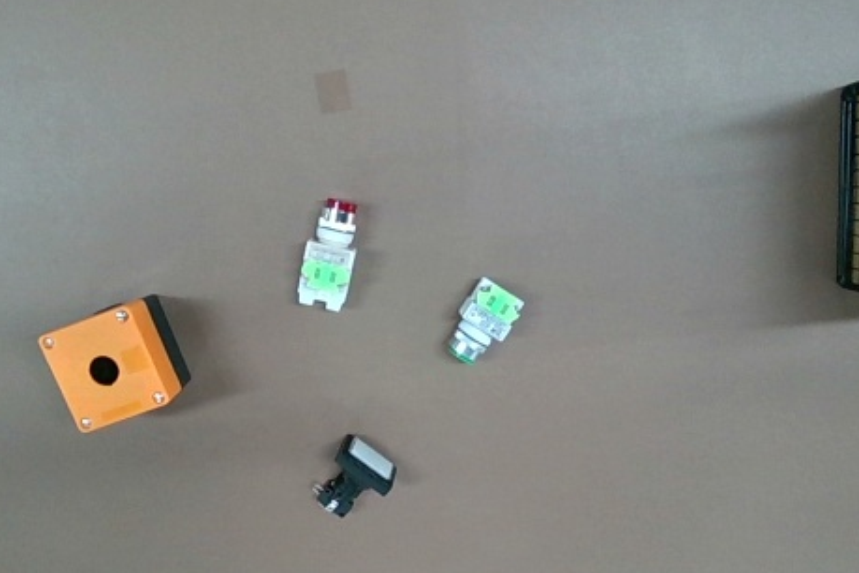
Query: Can you estimate how wide the orange box actually is? (Unit: cm) No need to be exact.
Result: Approx. 9 centimetres
Query: How far into the scene is the orange box, counting from the camera? (Unit: cm) No need to be exact.
Result: Approx. 52 centimetres
